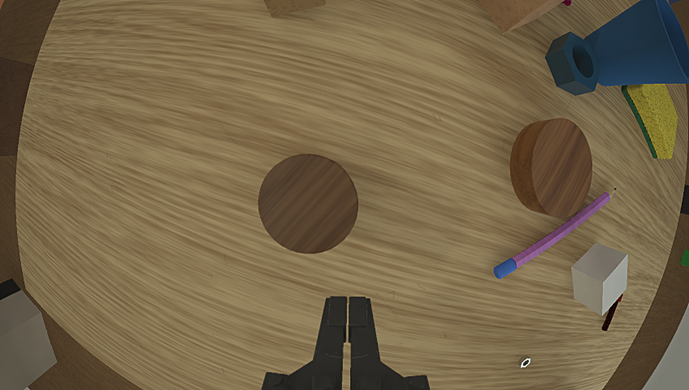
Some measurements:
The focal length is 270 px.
What is the Euclidean distance from the gripper fingertips to the nut @ x=567, y=67? Roughly is fine. Tell me briefly.
194 mm, roughly.
What is the Euclidean distance from the gripper fingertips to the point at x=509, y=286? Roughly is fine. Tell me briefly.
121 mm, roughly.
What is the Euclidean distance from the gripper fingertips to the cylinder @ x=552, y=167? Roughly is fine. Tell me briefly.
133 mm, roughly.
What is the Euclidean distance from the gripper fingertips to the point at x=519, y=245? Roughly is fine. Tell me briefly.
122 mm, roughly.
